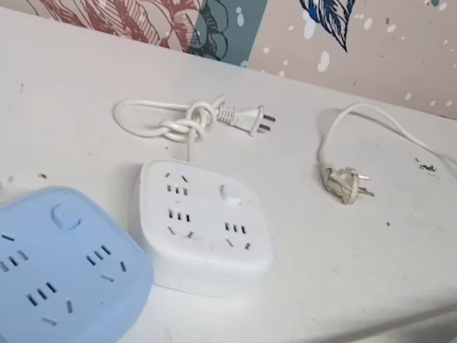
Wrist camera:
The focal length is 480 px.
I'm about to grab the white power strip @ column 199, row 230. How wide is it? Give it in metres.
Roughly 0.100 m.
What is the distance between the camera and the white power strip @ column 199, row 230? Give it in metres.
0.328 m from the camera.
